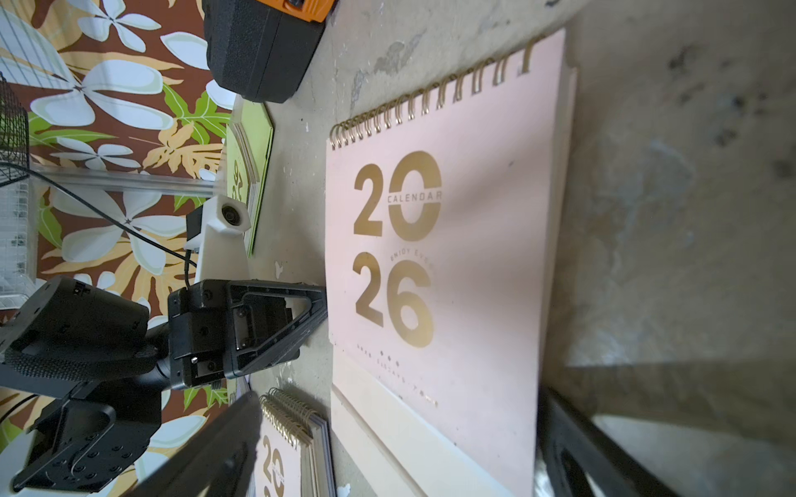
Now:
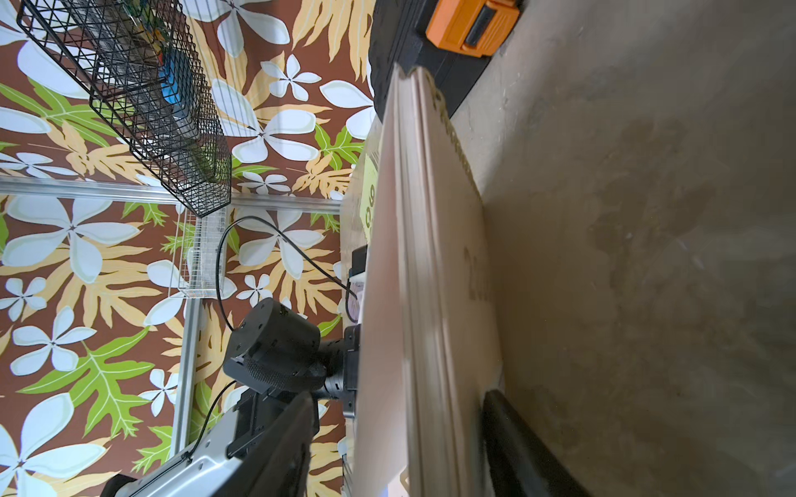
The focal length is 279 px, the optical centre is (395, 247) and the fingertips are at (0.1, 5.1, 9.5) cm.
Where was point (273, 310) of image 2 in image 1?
[59, 288]
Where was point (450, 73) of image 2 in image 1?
[280, 34]
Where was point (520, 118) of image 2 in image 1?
[347, 89]
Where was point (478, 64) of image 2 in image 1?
[309, 30]
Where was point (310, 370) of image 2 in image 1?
[136, 355]
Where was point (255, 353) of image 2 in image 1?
[28, 346]
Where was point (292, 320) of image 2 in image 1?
[97, 300]
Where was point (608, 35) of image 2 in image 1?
[399, 12]
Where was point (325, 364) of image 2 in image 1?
[157, 345]
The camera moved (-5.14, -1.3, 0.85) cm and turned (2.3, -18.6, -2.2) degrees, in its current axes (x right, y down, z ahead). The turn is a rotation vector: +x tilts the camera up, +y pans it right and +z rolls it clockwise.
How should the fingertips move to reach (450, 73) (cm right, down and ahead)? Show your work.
Same point in image 1: (280, 34)
Lens distortion: small
Corrected for the turn = (280, 34) rotated by (-2.3, 18.6, 2.2) degrees = (385, 63)
Parallax in x = 385 − 450 = -65 px
Pixels from centre = 385 − 395 = -10 px
Depth = (focal length × move right − pixels from centre × move ahead) ÷ parallax = (279 × (-5.14) − (-10) × 0.85) ÷ (-65) = (-1434.06 − (-8.5)) ÷ (-65) = -1425.56 ÷ (-65) = 21.9 cm
Right of the camera ≈ 4.3 cm
Down from the camera ≈ -12.8 cm
Offset = (right, down, depth) − fingertips = (4.3, -12.8, 21.9) − (0.1, 5.1, 9.5) = (4.2, -17.9, 12.4) cm
If I closed now, would that point be between the fingertips? no
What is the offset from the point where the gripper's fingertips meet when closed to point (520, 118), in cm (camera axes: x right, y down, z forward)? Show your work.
Same point in image 1: (347, 89)
Lens distortion: small
Corrected for the turn = (347, 89) rotated by (-2.3, 18.6, 2.2) degrees = (444, 103)
Parallax in x = 444 − 520 = -76 px
Pixels from centre = 444 − 395 = 49 px
Depth = (focal length × move right − pixels from centre × move ahead) ÷ parallax = (279 × (-5.14) − 49 × 0.85) ÷ (-76) = (-1434.06 − 41.65) ÷ (-76) = -1475.71 ÷ (-76) = 19.4 cm
Right of the camera ≈ 8.6 cm
Down from the camera ≈ -8.4 cm
Offset = (right, down, depth) − fingertips = (8.6, -8.4, 19.4) − (0.1, 5.1, 9.5) = (8.5, -13.5, 9.9) cm
If I closed now, would that point be between the fingertips? no
